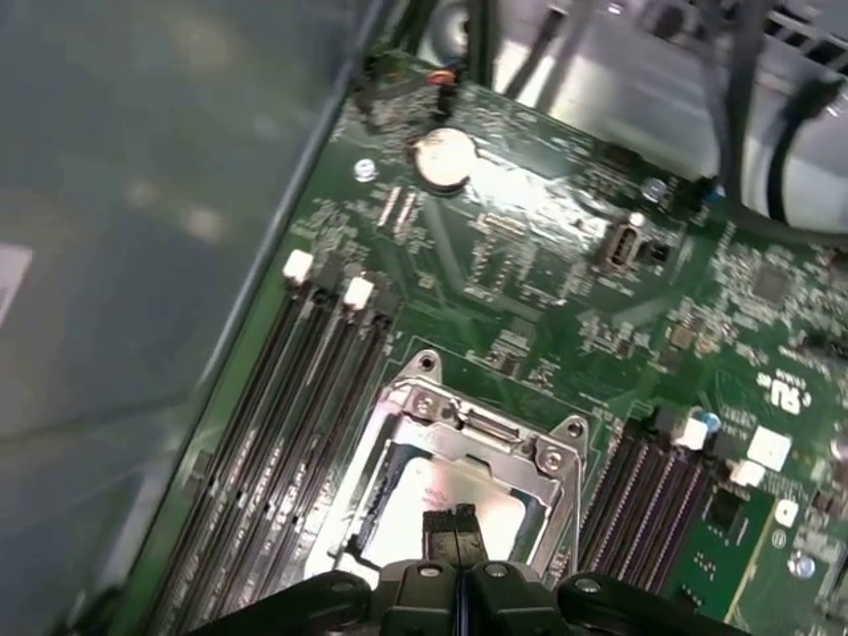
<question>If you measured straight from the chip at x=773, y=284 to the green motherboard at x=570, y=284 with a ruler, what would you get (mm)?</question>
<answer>73 millimeters.</answer>
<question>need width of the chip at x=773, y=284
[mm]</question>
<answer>12 millimeters.</answer>
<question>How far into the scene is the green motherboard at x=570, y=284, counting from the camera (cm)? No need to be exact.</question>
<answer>18 centimeters.</answer>
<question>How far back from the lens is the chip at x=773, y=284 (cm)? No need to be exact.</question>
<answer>18 centimeters.</answer>
